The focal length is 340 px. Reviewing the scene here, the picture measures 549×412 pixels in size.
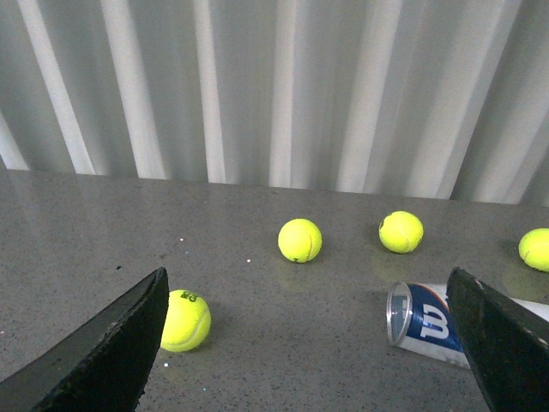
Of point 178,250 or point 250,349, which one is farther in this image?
point 178,250

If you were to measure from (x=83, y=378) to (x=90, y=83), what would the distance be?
73.3cm

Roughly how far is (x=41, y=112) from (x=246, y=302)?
23.71 inches

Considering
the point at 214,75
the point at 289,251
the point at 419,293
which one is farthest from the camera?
the point at 214,75

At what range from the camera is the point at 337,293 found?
1.580 feet

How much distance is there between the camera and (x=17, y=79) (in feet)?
2.179

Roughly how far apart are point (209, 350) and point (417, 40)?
0.588 m

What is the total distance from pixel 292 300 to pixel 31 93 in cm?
65.9

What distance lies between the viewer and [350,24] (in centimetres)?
57.7

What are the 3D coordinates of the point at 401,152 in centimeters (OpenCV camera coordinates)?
(26.2, -12.1, 70.3)

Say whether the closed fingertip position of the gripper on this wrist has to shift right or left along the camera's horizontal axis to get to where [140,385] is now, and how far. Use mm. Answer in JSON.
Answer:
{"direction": "left", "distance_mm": 42}

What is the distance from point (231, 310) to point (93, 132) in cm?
50.4

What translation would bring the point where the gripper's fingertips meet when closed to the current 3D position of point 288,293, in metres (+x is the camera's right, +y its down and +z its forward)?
(0.011, 0.092, 0.374)

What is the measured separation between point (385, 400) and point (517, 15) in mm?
633

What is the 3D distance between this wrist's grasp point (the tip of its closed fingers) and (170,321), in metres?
0.293

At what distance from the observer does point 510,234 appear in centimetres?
63.6

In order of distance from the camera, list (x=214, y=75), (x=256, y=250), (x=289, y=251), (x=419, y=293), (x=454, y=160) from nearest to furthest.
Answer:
(x=419, y=293), (x=289, y=251), (x=256, y=250), (x=214, y=75), (x=454, y=160)

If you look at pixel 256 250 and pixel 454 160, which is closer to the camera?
pixel 256 250

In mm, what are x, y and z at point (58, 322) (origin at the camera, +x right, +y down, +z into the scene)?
(-261, 135, 411)

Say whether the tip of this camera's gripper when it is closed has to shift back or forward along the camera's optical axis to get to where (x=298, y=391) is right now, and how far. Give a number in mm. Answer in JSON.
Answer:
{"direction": "forward", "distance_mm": 253}

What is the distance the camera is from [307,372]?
1.225 ft

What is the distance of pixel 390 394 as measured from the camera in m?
0.359

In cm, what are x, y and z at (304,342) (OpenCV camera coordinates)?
(3.6, 15.6, 40.7)

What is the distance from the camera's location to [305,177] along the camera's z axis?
2.401 ft

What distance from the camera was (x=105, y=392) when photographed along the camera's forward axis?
0.069m

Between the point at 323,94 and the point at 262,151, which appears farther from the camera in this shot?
the point at 262,151

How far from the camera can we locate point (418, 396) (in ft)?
1.178
